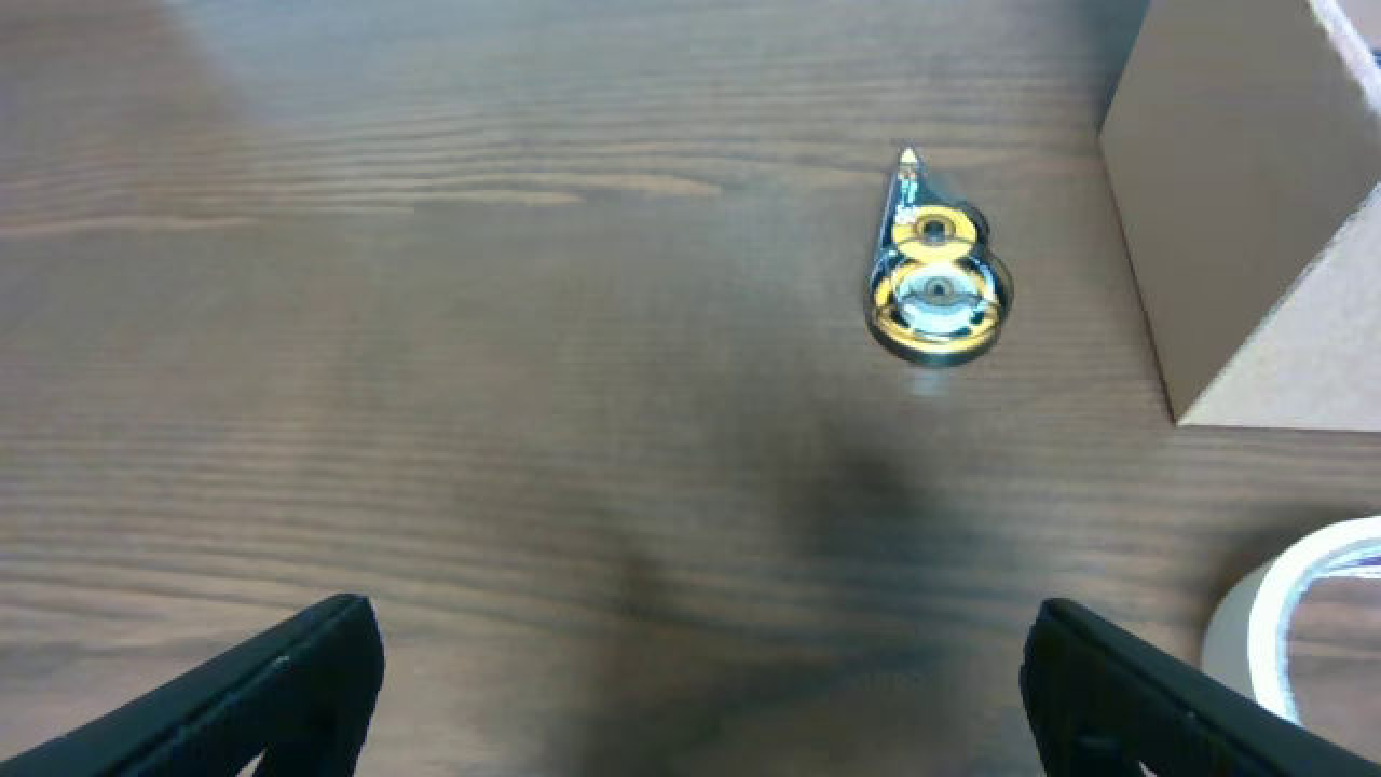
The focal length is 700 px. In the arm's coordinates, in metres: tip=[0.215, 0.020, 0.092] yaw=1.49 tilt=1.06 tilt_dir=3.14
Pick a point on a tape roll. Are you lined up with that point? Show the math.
Tape roll: at (1243, 661)
Going straight down, the gripper lands at: (745, 743)
Gap right in the picture ≈ 0.112 m
Gap up in the picture ≈ 0.011 m
Picture right, in the arm's axes = (cos(yaw), sin(yaw)) = (cos(1.49), sin(1.49)) = (0.081, 0.997)
Picture up, in the arm's axes = (-sin(yaw), cos(yaw)) = (-0.997, 0.081)
Move = gap right × picture right + gap up × picture up = 0.112 × (0.081, 0.997) + 0.011 × (-0.997, 0.081) = (-0.002, 0.113) m
Target = tip + move = (0.215, 0.020) + (-0.002, 0.113) = (0.213, 0.133) m
Length of the move = √((-0.002)² + 0.113²) = 0.113 m
Lined up (within 0.02 m)? 0.113 ≥ 0.02, so no
